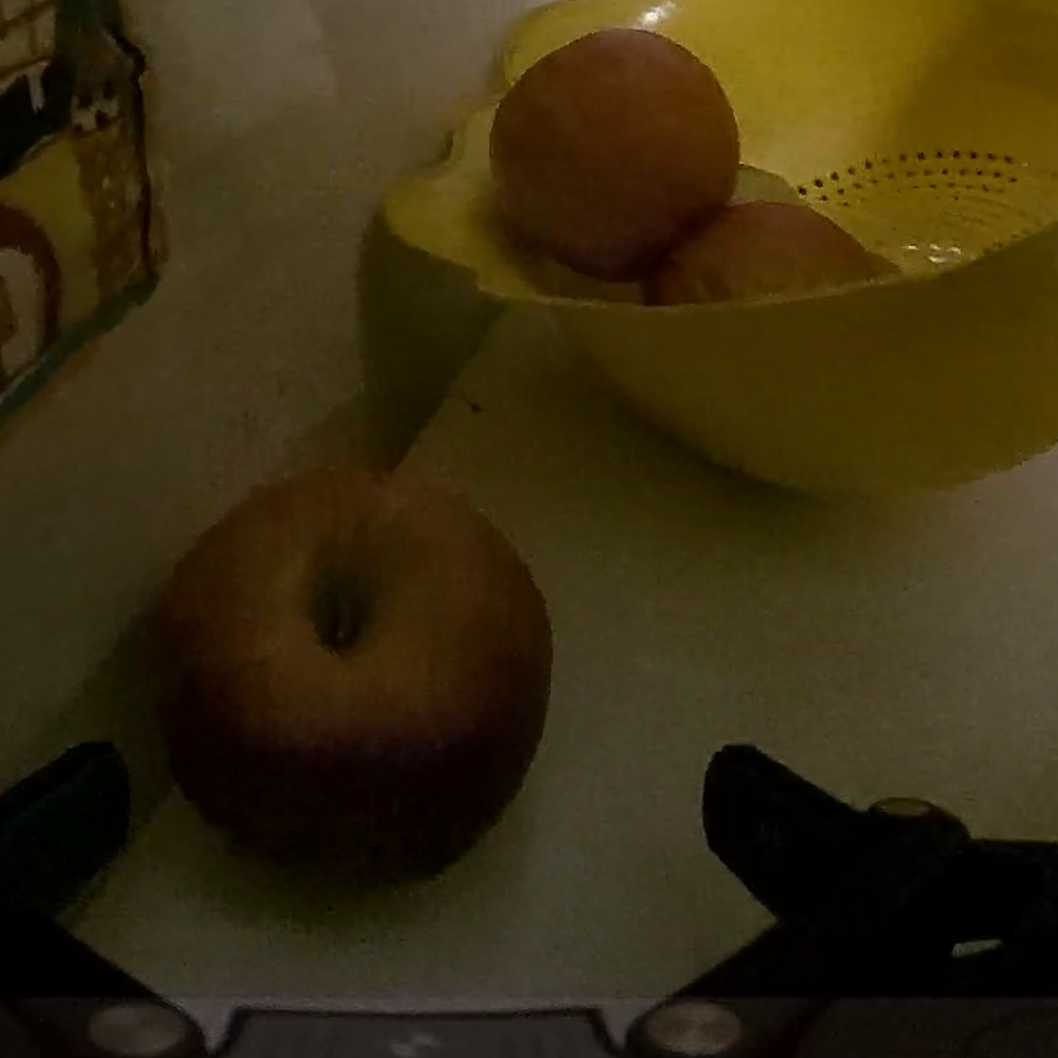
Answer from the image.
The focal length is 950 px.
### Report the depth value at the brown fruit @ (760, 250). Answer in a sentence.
Measured from the camera, the brown fruit @ (760, 250) is 19.8 centimetres away.

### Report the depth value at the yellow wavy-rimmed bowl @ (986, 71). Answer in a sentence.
Measured from the camera, the yellow wavy-rimmed bowl @ (986, 71) is 22.3 centimetres away.

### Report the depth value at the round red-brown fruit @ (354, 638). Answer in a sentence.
Measured from the camera, the round red-brown fruit @ (354, 638) is 14.2 centimetres away.

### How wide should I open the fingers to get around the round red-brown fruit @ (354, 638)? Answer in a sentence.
The width across the round red-brown fruit @ (354, 638) works out to 6.3 centimetres.

